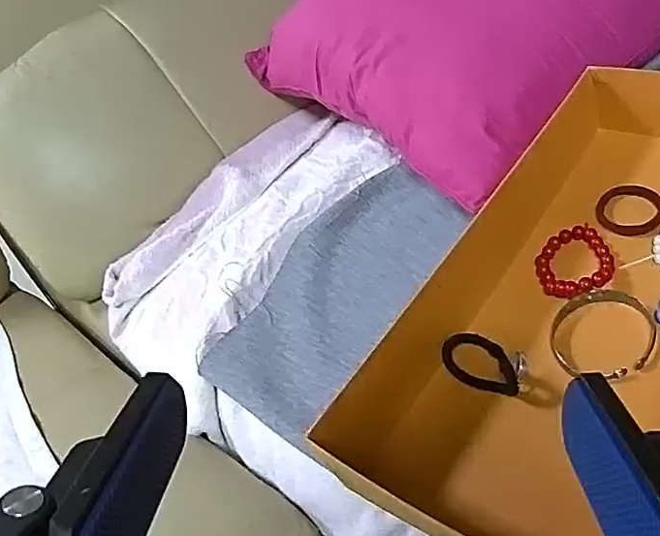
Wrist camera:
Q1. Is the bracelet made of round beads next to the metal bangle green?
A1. No, it's red.

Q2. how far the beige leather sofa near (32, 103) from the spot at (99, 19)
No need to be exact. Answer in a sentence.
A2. As the crow flies, the beige leather sofa near (32, 103) to the spot at (99, 19) is 13 cm.

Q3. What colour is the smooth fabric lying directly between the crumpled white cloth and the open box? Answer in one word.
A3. Grey

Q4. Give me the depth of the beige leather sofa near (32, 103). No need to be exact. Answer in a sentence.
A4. The camera is separated from the beige leather sofa near (32, 103) by 58 cm.

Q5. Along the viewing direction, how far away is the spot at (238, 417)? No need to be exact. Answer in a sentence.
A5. From the lens, the spot at (238, 417) is about 42 cm away.

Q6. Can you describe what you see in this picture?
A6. An open box holding bracelets and a dark hair-tie-like loop sits near a pillow and some cloths on a leather sofa, with two gripper fingers at the bottom.

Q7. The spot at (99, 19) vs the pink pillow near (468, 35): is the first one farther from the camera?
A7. yes

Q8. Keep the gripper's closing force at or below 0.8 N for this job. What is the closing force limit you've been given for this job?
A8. The closing force limit is 0.8 N.

